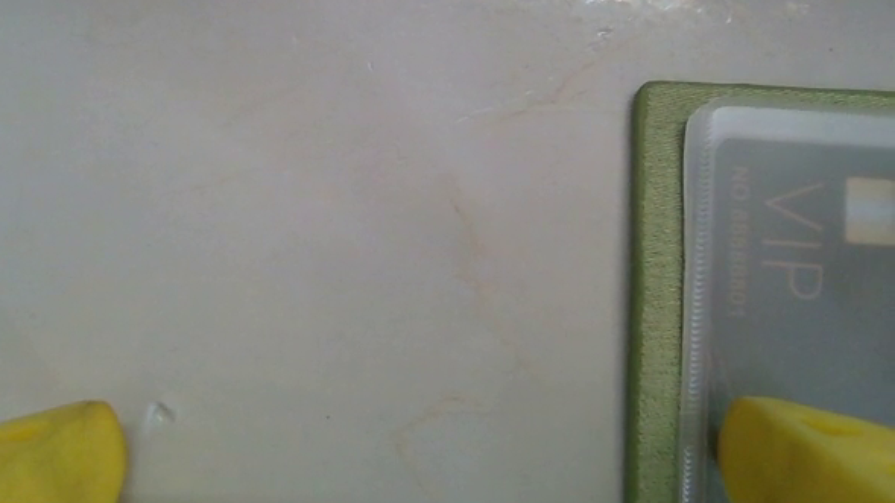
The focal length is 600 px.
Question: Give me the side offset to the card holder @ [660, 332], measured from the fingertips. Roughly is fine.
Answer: Should be 4 cm right.

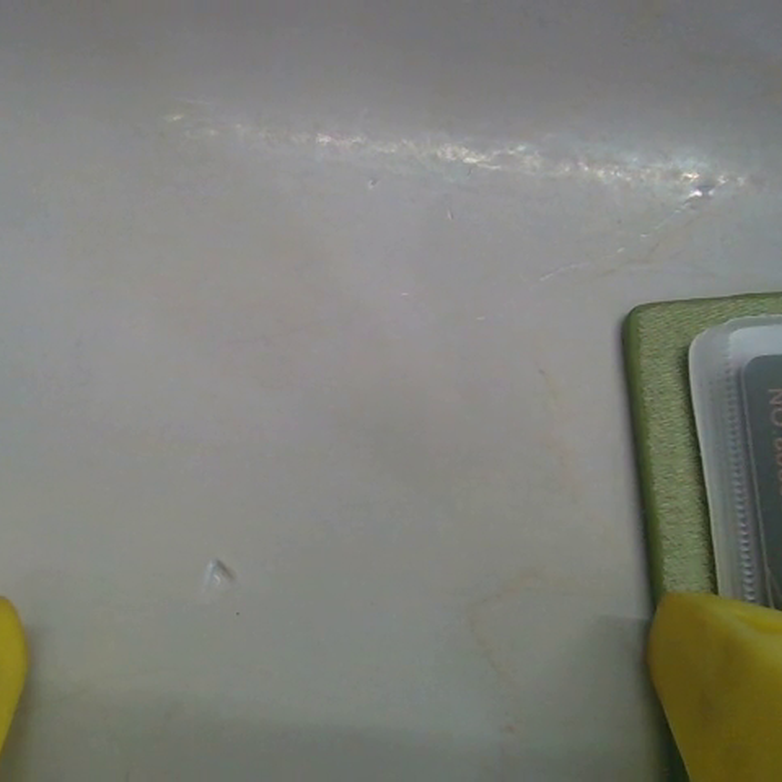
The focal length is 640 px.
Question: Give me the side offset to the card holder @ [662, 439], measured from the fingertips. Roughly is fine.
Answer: Should be 5 cm right.

